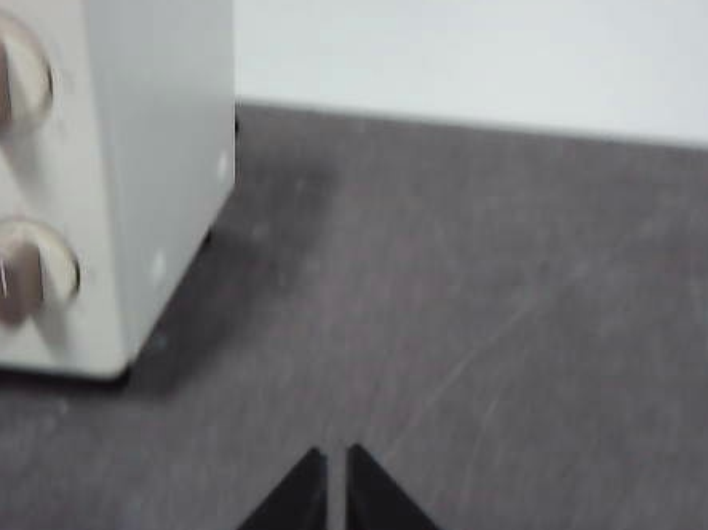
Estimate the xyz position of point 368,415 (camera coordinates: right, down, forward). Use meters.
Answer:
(0.007, 0.069, 0.326)

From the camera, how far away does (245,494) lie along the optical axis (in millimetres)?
280

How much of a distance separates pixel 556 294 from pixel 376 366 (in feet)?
0.442

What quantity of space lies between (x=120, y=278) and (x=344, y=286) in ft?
0.564

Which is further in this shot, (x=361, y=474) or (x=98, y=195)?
(x=98, y=195)

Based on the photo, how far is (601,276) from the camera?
454mm

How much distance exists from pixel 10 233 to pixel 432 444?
19.0cm

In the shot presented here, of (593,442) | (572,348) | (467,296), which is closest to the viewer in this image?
(593,442)

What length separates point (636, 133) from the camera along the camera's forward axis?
67.6cm

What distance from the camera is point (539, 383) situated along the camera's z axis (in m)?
0.356

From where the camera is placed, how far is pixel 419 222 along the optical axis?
0.501 m

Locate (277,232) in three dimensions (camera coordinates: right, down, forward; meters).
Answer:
(-0.051, -0.022, 0.474)

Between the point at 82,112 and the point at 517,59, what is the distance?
49.9 cm

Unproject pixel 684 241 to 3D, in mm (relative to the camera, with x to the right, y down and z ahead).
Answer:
(227, -16, 505)

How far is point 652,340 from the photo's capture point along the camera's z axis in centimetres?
39.7

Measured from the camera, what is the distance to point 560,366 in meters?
0.370

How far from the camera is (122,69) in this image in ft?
0.824

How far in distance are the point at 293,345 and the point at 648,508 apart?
177mm

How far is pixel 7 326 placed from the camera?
0.926ft

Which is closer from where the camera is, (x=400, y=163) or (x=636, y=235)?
(x=636, y=235)

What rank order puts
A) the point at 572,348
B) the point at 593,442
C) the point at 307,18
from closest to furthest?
the point at 593,442 → the point at 572,348 → the point at 307,18

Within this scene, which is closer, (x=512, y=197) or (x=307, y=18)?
(x=512, y=197)

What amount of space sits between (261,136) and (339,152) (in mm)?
71
